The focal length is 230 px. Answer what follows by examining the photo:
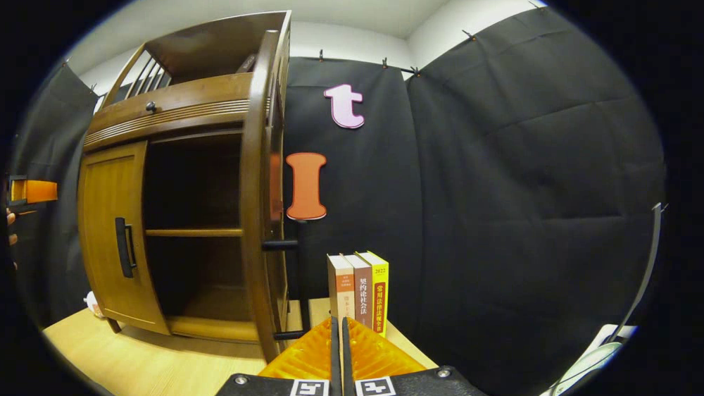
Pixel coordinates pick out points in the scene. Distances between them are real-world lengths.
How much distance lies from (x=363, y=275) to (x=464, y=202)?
2.103 ft

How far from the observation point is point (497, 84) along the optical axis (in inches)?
26.22

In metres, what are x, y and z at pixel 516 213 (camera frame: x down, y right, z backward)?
(0.051, 0.596, -0.653)

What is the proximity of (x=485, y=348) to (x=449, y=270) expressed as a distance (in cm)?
46.8

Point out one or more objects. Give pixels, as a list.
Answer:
- pale wood-grain floor (156, 370)

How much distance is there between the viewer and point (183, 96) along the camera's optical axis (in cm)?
34.2

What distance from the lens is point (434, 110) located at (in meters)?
1.061

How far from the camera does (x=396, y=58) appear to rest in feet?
5.953

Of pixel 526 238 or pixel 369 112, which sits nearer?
pixel 526 238

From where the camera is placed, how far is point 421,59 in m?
1.794

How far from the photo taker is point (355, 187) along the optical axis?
1027 millimetres

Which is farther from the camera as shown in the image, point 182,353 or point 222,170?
point 222,170

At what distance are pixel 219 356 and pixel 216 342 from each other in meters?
0.081

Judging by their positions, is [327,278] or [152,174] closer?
[152,174]

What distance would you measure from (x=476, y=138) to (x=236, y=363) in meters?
1.204

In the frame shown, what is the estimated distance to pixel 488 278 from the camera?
28.62 inches

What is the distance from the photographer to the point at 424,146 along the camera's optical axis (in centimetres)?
111.3

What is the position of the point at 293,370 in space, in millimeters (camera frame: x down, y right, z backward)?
(88, -25, -70)
